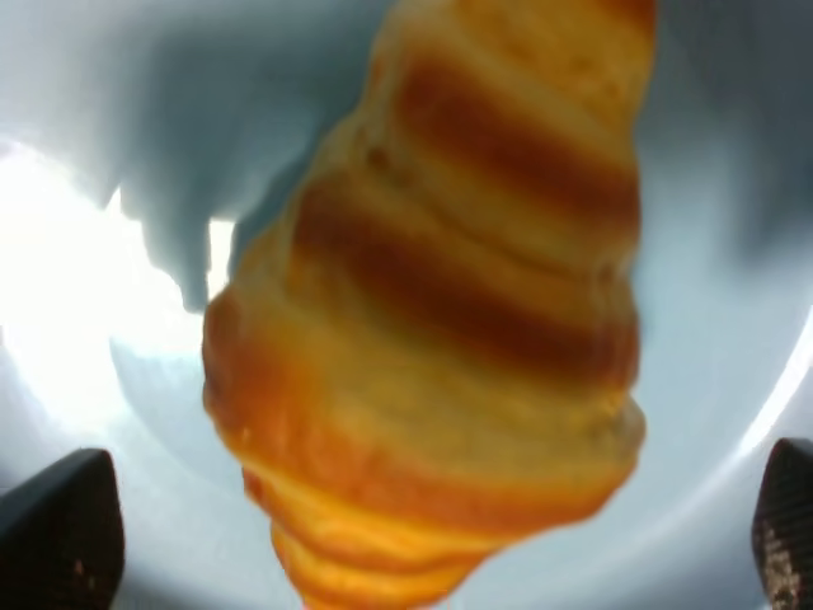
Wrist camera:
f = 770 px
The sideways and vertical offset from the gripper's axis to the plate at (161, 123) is 4.8 centimeters left and 5.2 centimeters up.
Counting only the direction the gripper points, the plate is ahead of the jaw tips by 4.0 centimeters.
